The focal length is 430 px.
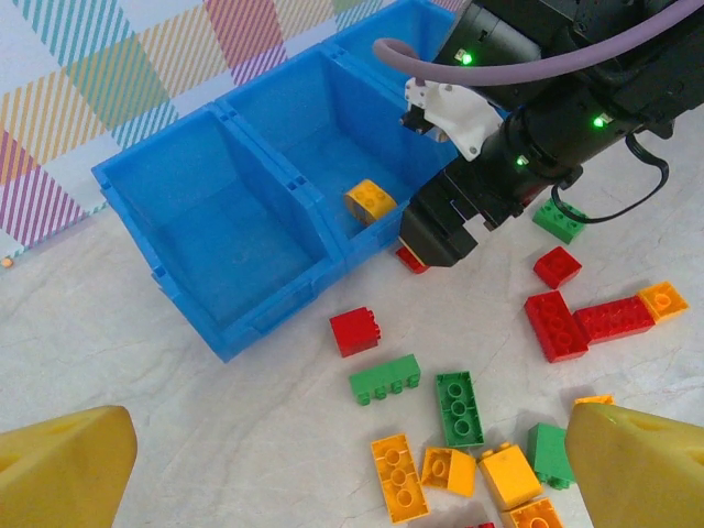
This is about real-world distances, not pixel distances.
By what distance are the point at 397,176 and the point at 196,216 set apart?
0.26 metres

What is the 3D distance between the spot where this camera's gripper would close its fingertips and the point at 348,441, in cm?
32.5

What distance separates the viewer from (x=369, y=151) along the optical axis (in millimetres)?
564

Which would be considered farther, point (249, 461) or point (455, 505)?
point (249, 461)

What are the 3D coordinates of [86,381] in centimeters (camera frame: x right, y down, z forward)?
(-27.3, 12.1, 45.0)

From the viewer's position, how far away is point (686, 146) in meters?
0.53

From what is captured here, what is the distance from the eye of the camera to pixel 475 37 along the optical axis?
0.773 ft

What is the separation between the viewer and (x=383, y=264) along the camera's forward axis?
19.10 inches

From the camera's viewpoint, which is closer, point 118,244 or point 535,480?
point 535,480

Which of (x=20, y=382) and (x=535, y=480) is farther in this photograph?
(x=20, y=382)

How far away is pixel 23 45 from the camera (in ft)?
1.42

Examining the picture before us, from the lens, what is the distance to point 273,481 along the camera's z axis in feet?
1.25

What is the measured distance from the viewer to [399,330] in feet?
1.45

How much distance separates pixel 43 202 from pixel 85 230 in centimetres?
6.0

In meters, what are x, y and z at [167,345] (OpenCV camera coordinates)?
(-0.191, 0.086, 0.461)

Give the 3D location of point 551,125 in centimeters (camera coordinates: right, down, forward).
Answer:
(12.5, -8.5, 26.1)

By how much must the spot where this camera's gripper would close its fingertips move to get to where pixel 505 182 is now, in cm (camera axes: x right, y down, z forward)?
(11.5, -9.6, 22.0)

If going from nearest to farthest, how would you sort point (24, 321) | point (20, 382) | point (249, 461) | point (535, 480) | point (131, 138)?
1. point (535, 480)
2. point (249, 461)
3. point (20, 382)
4. point (24, 321)
5. point (131, 138)

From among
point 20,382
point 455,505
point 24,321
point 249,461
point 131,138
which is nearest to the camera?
point 455,505

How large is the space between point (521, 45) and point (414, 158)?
0.26 meters

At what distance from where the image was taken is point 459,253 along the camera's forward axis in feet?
1.10

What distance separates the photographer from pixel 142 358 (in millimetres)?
457

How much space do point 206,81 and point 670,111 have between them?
0.53 m

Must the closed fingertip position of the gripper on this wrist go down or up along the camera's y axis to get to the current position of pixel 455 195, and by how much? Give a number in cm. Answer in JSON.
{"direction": "up", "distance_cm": 8.8}

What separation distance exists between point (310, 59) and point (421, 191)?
0.28 metres

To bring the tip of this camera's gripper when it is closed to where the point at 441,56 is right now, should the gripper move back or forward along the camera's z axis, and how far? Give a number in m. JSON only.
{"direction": "forward", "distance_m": 0.157}

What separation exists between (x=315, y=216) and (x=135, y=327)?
247 millimetres
